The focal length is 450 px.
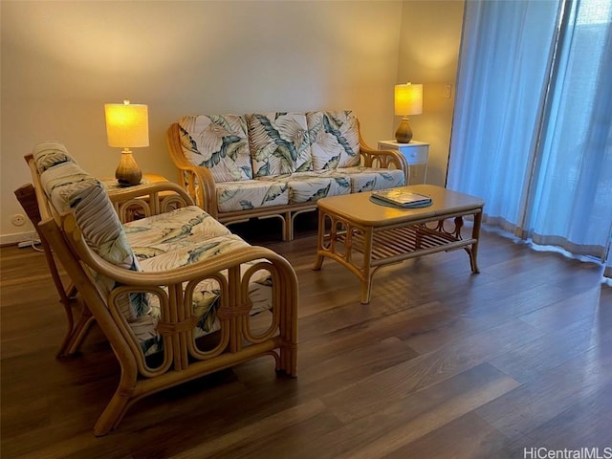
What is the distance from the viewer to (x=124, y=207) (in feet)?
8.25

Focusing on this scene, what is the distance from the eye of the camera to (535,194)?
134 inches

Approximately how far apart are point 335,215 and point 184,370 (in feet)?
4.28

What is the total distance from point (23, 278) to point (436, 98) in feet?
12.1

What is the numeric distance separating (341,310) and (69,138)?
2390mm

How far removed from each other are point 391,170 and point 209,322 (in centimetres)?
259

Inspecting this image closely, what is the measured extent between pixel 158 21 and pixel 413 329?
114 inches

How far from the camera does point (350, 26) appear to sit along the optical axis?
423 centimetres

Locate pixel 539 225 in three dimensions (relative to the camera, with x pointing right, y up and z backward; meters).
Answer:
(1.76, 0.03, -3.37)

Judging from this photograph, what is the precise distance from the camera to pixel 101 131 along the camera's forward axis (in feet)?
11.1

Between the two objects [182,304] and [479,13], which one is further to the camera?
[479,13]

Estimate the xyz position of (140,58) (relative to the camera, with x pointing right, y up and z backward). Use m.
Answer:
(-1.26, 1.29, -3.38)

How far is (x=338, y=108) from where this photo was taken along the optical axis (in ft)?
14.5

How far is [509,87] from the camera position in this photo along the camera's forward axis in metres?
3.52

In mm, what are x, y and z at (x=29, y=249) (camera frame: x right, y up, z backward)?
(-1978, -140, -3186)

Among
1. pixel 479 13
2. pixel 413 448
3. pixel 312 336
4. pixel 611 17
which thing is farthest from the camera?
pixel 479 13

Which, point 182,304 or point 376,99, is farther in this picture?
point 376,99

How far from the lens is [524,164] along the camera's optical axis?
3.48 m

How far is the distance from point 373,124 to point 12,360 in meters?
3.79

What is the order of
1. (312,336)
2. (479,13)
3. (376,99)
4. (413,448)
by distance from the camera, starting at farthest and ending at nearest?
(376,99) → (479,13) → (312,336) → (413,448)

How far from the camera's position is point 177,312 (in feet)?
5.00

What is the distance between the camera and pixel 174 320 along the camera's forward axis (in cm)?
153

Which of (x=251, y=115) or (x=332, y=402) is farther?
(x=251, y=115)
